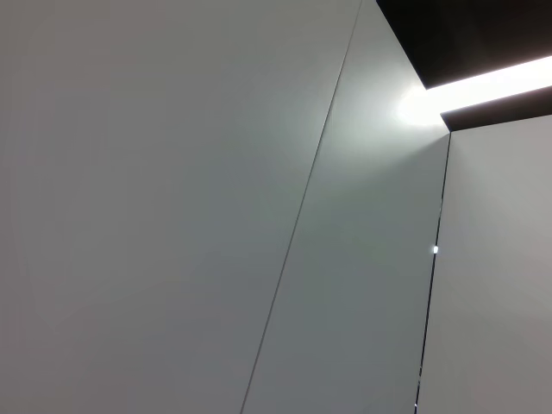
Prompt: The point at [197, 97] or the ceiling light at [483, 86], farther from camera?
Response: The ceiling light at [483, 86] sits farther back.

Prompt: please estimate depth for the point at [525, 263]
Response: Its depth is about 84.6 cm.

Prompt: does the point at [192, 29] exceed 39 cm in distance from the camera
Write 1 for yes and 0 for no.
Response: 1

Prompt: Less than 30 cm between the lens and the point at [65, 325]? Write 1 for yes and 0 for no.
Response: 0

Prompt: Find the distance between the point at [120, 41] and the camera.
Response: I'd estimate 47.1 cm.

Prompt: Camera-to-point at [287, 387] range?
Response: It's roughly 59.0 cm from the lens.

